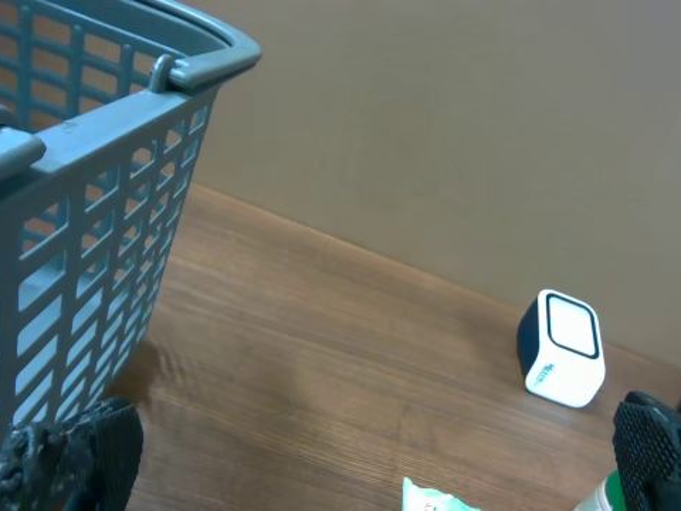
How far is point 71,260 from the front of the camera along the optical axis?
192mm

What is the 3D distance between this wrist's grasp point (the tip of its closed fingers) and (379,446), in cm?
35.0

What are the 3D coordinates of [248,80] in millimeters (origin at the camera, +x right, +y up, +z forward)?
(-120, 233, 623)

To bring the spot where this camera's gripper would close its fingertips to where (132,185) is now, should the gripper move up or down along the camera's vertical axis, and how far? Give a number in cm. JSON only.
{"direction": "up", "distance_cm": 6.7}

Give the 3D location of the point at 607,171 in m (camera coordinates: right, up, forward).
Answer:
(0.356, 0.112, 0.581)

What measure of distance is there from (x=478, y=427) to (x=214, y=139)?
0.513m

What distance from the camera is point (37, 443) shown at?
0.074 m

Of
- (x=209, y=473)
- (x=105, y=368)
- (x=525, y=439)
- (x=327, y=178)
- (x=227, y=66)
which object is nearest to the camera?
(x=227, y=66)

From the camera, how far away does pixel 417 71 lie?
1.883 feet

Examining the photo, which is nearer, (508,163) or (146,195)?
(146,195)

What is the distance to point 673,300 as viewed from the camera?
25.49 inches

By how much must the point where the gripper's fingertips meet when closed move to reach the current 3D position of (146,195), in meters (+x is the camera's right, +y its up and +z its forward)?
(-0.108, 0.066, 0.156)

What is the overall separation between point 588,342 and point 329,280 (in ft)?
1.094

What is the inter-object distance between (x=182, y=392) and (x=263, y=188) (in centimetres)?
36.4

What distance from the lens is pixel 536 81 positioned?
1.805 ft

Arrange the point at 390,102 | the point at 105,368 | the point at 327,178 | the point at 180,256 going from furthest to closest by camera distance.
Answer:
the point at 327,178 > the point at 390,102 > the point at 180,256 > the point at 105,368

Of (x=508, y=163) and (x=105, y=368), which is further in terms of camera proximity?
(x=508, y=163)

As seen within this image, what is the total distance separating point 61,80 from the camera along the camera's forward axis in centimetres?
34.5

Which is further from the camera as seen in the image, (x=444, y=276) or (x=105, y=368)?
(x=444, y=276)

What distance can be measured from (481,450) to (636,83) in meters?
0.467

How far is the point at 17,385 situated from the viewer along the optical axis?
189mm

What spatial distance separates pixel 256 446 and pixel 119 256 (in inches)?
8.27

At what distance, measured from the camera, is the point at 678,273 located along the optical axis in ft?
2.056

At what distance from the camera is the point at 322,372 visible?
0.469 metres

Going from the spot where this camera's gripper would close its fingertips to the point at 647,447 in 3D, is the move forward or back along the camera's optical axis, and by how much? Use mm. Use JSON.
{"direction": "back", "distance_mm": 19}

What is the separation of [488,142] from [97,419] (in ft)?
1.947

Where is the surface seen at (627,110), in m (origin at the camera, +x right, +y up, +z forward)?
(0.359, 0.182, 0.543)
